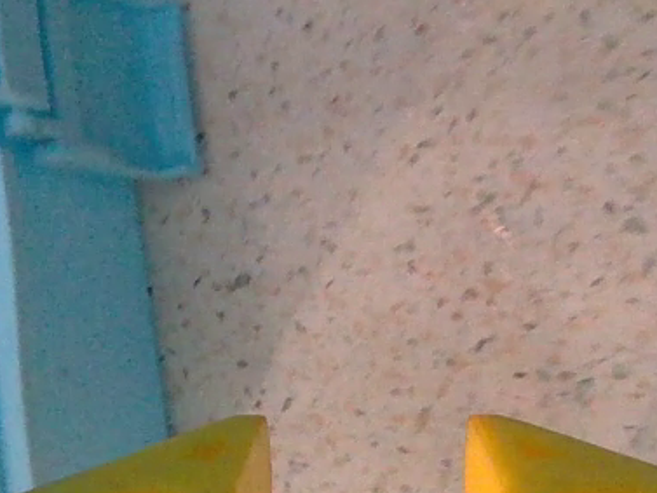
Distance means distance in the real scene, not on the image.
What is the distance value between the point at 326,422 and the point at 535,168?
0.275ft

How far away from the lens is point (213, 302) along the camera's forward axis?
0.609 ft

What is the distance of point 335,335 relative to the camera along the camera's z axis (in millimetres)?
179

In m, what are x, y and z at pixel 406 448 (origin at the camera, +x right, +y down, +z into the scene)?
(0.020, 0.050, 0.174)

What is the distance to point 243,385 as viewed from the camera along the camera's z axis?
184 mm

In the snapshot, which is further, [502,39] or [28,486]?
[502,39]

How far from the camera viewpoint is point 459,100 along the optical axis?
172mm

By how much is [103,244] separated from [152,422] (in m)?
0.048

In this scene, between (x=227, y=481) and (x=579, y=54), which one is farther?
(x=579, y=54)

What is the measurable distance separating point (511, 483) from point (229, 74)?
143mm

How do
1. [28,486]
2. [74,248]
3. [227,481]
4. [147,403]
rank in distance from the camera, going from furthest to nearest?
1. [147,403]
2. [74,248]
3. [28,486]
4. [227,481]

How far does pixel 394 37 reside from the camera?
17.6 cm

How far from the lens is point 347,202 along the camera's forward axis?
0.585 ft

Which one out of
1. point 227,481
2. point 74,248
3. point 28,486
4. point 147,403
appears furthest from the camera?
point 147,403

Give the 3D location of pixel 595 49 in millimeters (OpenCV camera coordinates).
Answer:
(67, -49, 165)

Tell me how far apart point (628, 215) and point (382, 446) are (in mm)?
84

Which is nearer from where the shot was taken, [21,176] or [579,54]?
[21,176]

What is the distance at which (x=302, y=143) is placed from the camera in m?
0.181

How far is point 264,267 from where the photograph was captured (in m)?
0.183

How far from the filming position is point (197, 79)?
0.188 m

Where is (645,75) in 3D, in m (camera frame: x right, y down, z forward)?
(0.078, -0.042, 0.162)

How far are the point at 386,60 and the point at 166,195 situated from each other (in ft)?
0.231

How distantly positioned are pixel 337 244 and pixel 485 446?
0.103m
